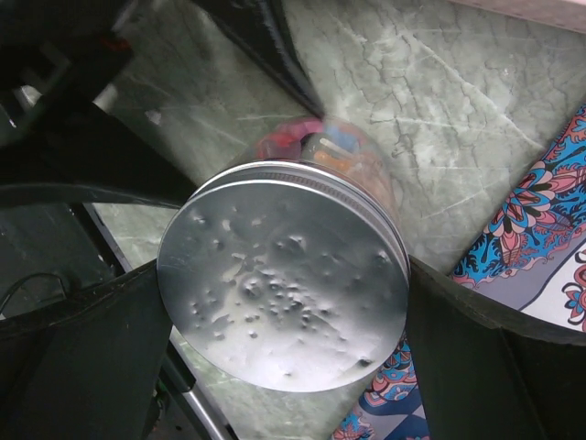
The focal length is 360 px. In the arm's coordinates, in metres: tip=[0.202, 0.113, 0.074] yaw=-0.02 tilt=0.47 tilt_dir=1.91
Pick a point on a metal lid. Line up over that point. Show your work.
Metal lid: at (281, 265)
Spot straight below the gripper: (287, 262)
Error right in the image ≈ 0.006 m
Error up in the image ≈ 0.020 m
Image right, in the arm's axes = (cos(yaw), sin(yaw)) = (cos(-0.02), sin(-0.02)) = (1.000, -0.020)
Image up, in the arm's axes = (-sin(yaw), cos(yaw)) = (0.020, 1.000)
Move = error right × image right + error up × image up = 0.006 × (1.000, -0.020) + 0.020 × (0.020, 1.000) = (0.006, 0.020) m
Goal = tip + move = (0.202, 0.113) + (0.006, 0.020) = (0.208, 0.133) m
Length of the move = √(0.006² + 0.020²) = 0.021 m
Lined up before moving (within 0.02 m)? 0.021 ≥ 0.02, so no
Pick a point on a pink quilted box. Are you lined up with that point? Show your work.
Pink quilted box: at (556, 16)
Spot straight below the gripper: (287, 262)
Error right in the image ≈ 0.104 m
Error up in the image ≈ 0.093 m
Image right, in the arm's axes = (cos(yaw), sin(yaw)) = (cos(-0.02), sin(-0.02)) = (1.000, -0.020)
Image up, in the arm's axes = (-sin(yaw), cos(yaw)) = (0.020, 1.000)
Move = error right × image right + error up × image up = 0.104 × (1.000, -0.020) + 0.093 × (0.020, 1.000) = (0.106, 0.091) m
Goal = tip + move = (0.202, 0.113) + (0.106, 0.091) = (0.308, 0.204) m
Length of the move = √(0.106² + 0.091²) = 0.140 m
Lined up (within 0.02 m)? 0.140 ≥ 0.02, so no
